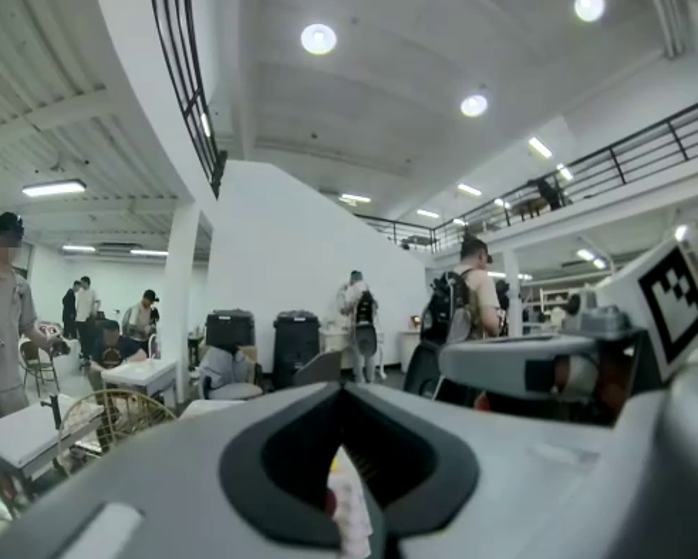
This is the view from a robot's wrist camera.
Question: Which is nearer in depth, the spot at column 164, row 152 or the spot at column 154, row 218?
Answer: The spot at column 164, row 152.

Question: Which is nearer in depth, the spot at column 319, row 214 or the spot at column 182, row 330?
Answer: The spot at column 182, row 330.

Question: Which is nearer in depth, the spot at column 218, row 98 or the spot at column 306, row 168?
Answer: The spot at column 218, row 98.

